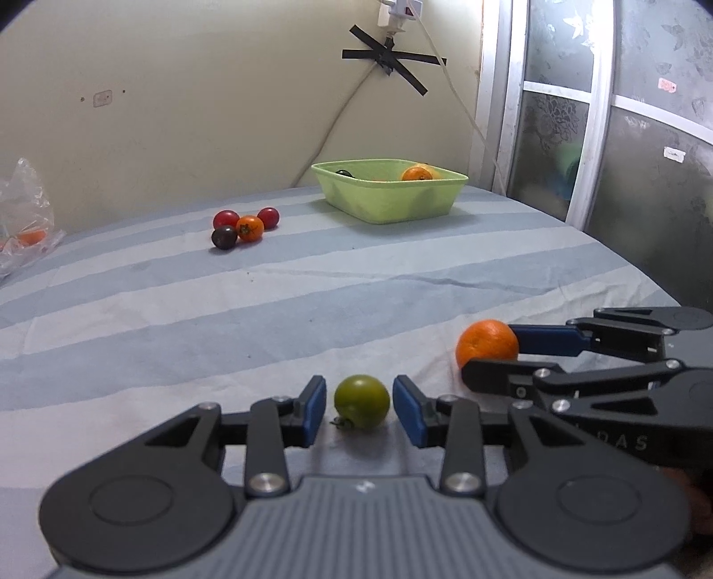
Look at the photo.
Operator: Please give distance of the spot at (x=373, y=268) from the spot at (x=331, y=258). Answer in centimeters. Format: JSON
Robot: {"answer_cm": 4.1}
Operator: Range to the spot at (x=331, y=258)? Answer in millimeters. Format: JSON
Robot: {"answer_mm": 294}
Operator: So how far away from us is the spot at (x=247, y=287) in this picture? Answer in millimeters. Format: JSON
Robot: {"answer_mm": 247}
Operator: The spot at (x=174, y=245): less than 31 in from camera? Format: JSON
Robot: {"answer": true}
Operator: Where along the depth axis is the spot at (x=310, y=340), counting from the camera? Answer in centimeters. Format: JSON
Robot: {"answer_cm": 20.5}
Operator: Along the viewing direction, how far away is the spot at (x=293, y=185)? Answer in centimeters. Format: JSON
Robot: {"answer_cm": 55.9}
